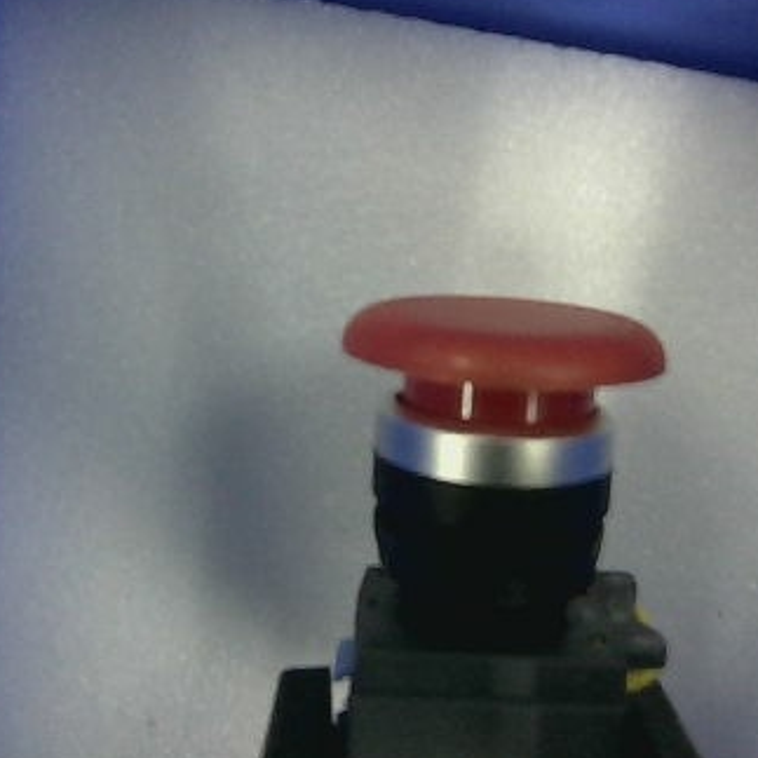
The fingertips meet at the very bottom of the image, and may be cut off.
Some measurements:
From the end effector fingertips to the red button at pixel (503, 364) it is 6.3 centimeters.
